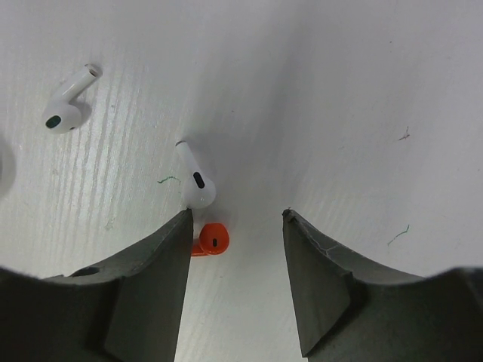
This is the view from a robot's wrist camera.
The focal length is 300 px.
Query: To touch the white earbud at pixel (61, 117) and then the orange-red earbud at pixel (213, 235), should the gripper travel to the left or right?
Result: Right
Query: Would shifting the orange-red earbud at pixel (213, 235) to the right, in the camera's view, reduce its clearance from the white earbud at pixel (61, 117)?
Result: No
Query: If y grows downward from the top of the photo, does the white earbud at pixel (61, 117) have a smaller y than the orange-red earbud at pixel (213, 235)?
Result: Yes
